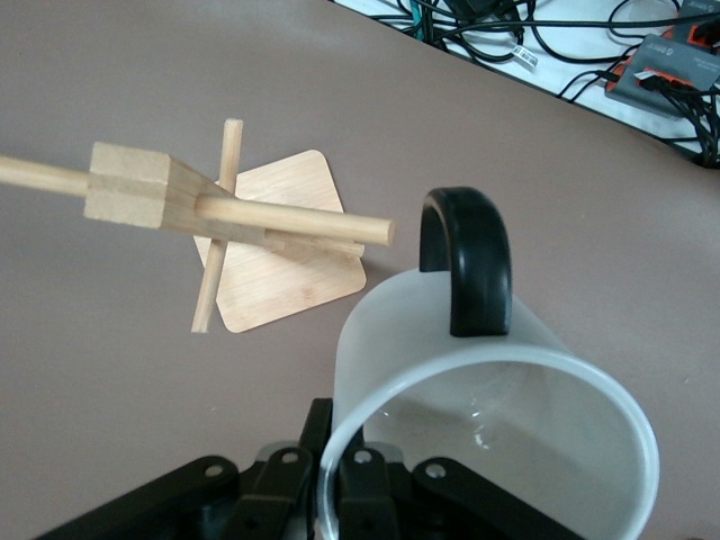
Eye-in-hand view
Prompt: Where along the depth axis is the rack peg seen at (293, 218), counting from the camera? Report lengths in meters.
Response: 0.157 m from the camera.

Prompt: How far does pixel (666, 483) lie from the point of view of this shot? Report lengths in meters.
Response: I'd say 0.514 m.

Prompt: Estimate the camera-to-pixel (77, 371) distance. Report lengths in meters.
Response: Pixel (77, 371) sits about 0.471 m away.

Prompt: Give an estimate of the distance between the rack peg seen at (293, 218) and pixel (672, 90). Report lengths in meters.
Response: ~0.484 m

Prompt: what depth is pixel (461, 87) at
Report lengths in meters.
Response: It's about 0.488 m away.

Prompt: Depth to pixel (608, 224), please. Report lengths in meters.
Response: Its depth is about 0.502 m.

